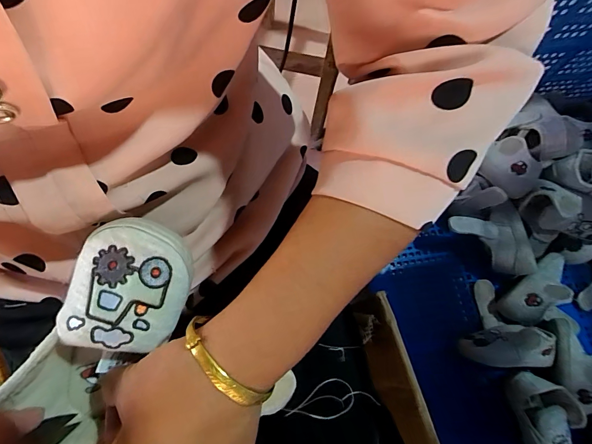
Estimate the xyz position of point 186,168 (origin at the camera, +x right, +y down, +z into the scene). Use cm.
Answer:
(-7.7, -3.7, 23.8)

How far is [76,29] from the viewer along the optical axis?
124 mm

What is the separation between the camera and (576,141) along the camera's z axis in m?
0.620

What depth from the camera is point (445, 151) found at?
15.9cm

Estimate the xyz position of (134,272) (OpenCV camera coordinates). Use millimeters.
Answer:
(-91, 29, 185)

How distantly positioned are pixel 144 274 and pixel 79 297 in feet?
0.124

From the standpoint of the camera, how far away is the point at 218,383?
0.484ft

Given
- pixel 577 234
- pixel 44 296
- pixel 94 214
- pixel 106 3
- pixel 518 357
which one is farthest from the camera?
pixel 577 234

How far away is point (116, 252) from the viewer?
7.31 inches

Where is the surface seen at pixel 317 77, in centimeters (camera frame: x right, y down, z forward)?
(3.5, -25.0, 61.1)

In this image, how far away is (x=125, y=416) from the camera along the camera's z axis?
0.163m

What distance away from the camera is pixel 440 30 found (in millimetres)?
160

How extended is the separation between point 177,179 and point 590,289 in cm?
80.0

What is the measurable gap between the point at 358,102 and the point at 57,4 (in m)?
0.125

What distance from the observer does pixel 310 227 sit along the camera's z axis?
0.538ft

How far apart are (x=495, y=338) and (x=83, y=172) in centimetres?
65.3

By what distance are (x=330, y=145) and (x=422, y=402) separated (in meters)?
0.299

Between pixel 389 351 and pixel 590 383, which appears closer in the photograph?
pixel 389 351

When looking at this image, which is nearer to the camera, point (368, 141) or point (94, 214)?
point (368, 141)

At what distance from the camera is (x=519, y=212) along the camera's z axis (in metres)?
0.672

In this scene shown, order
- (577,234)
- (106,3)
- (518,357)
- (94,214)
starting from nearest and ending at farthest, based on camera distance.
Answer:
(106,3) < (94,214) < (518,357) < (577,234)

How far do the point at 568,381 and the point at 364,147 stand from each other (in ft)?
2.203

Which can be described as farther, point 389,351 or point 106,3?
point 389,351
